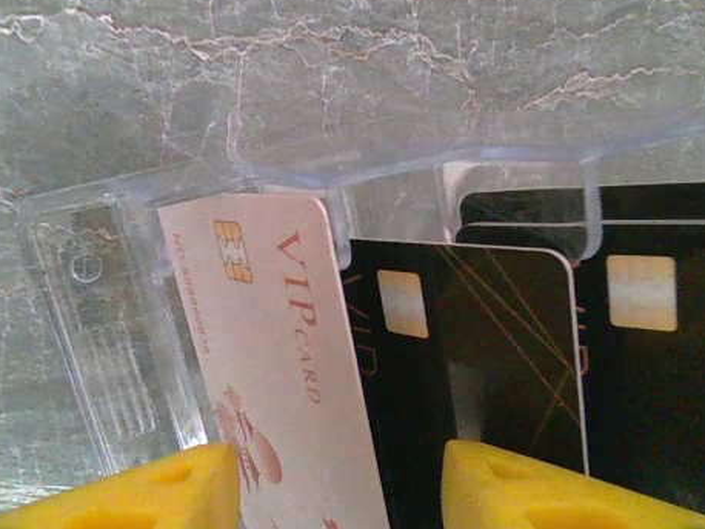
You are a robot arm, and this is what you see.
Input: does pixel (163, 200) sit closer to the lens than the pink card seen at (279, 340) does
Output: No.
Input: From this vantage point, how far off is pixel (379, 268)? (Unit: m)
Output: 0.098
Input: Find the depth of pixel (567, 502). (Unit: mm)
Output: 72
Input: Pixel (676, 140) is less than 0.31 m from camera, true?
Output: Yes.
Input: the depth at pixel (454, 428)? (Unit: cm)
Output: 9.6
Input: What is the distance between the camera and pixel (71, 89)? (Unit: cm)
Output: 13.5
